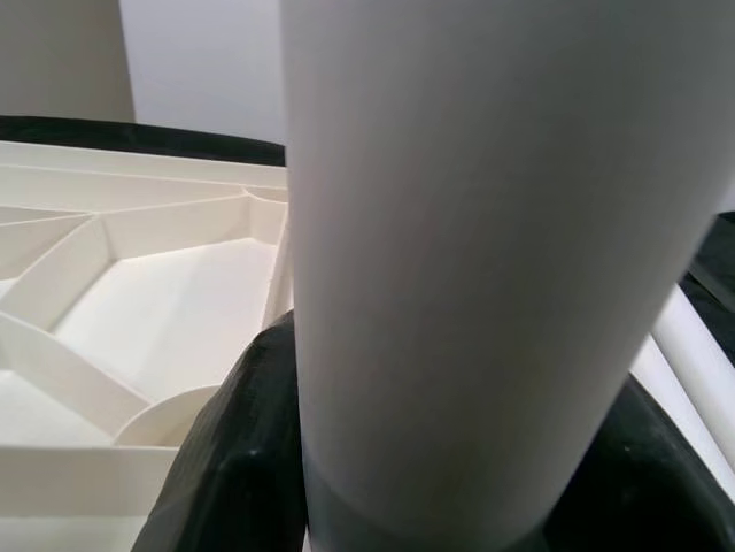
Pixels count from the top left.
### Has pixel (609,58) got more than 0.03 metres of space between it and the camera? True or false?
true

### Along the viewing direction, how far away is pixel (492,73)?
About 0.042 metres from the camera.

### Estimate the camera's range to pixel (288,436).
I'd estimate 0.059 metres.

